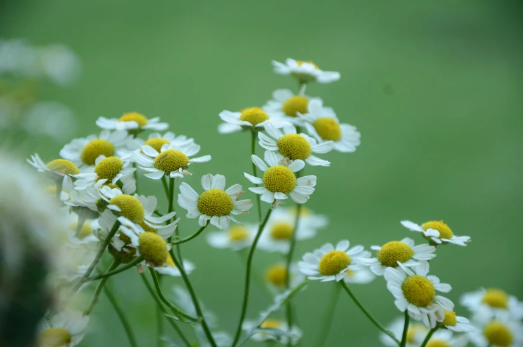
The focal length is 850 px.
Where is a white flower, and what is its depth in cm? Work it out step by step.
Location: (168, 159)
Endpoints: (134, 161), (210, 155)
Size in pixels = sqrt((210 - 134)^2 + (161 - 155)^2) = 76 px
Physical size: about 1.9 cm
Distance = focal length * physical size / size in pixels = 850 * 1.9 / 76 = 21.2 cm
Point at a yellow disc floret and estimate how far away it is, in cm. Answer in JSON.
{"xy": [215, 203], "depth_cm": 21.2}
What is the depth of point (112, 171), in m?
0.21
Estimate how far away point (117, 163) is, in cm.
20.9
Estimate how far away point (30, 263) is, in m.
0.16
